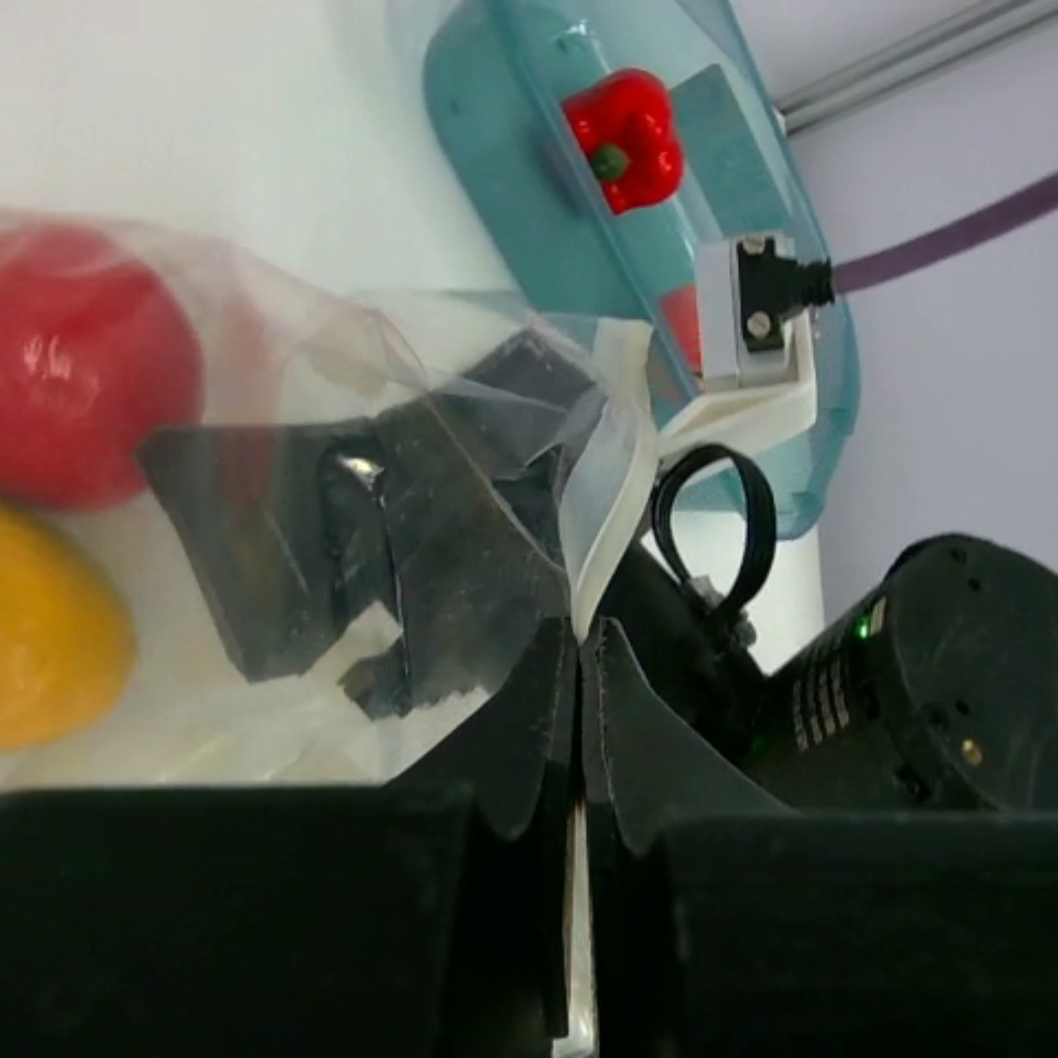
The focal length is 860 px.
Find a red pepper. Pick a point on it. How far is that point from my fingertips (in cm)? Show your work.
Where the fingertips would meet: at (578, 641), depth ≈ 14.9 cm
Red pepper: at (622, 115), depth ≈ 46.0 cm
Forward = object depth − fingertip depth = 46.0 − 14.9 = 31.1 cm
Right of the fingertips ≈ 2.6 cm
Down from the fingertips ≈ -24.2 cm
Total distance = √(forward² + right² + down²) = √(31.1² + 2.6² + (-24.2)²) = 39.5 cm
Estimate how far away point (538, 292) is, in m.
0.457
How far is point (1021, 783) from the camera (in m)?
0.130
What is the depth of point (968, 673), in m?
0.139
